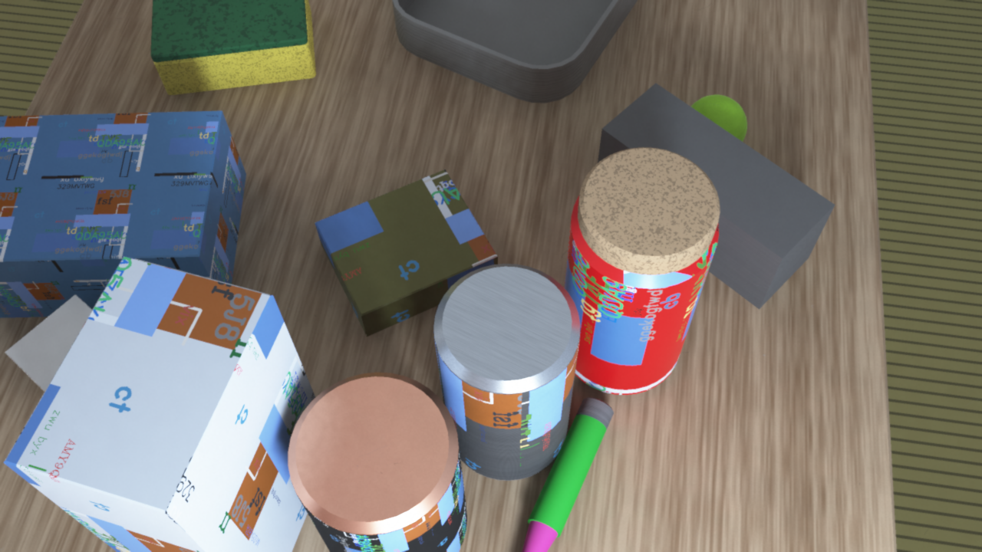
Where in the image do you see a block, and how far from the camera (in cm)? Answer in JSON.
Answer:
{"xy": [746, 185], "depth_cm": 55.4}

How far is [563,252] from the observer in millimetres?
600

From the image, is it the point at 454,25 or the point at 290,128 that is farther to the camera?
the point at 454,25

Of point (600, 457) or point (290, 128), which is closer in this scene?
point (600, 457)

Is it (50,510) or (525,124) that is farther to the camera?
(525,124)

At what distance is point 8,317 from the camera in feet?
1.905

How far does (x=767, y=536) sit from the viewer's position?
0.509m

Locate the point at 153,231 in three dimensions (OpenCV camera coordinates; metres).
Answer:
(-0.185, -0.025, 0.535)

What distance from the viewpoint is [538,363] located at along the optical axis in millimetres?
427

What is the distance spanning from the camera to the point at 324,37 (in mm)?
695

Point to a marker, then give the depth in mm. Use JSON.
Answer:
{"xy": [567, 474], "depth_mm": 509}

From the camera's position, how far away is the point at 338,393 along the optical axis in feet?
1.424

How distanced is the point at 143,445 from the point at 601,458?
25.6 cm

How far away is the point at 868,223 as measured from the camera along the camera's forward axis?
0.607 meters

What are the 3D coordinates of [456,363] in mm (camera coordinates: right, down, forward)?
(-15, 38, 428)

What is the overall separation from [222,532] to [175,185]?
224 mm

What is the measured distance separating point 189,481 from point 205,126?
27.3cm

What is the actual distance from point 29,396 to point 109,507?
0.218 meters

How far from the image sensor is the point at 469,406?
0.450 metres
